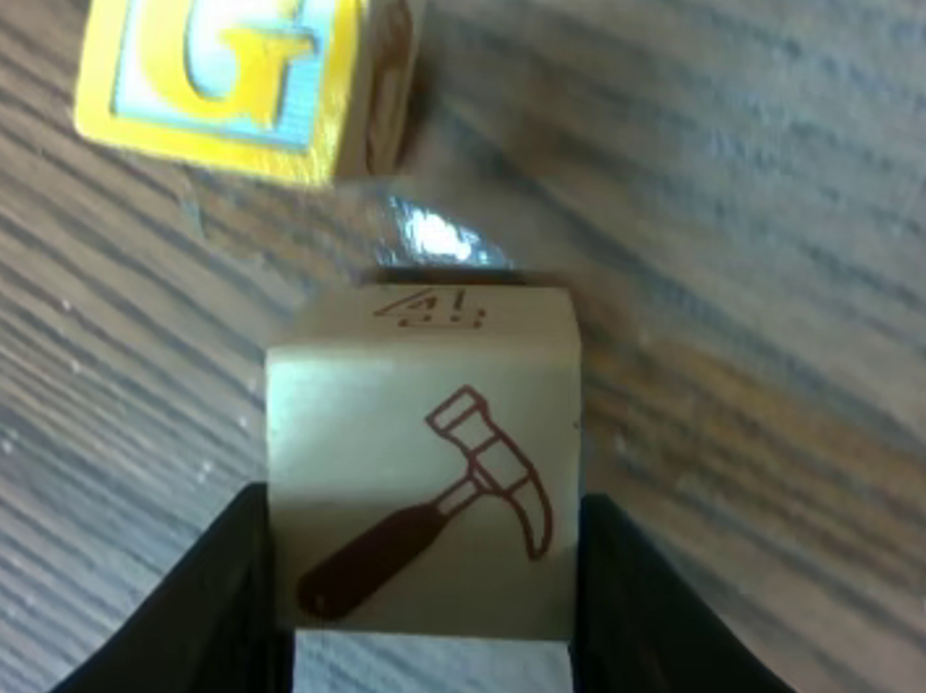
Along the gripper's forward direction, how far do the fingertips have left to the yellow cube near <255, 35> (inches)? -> Around 0.6 inches to go.
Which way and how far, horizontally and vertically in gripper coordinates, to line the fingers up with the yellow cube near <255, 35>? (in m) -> It's 0.020 meters left and 0.053 meters up.
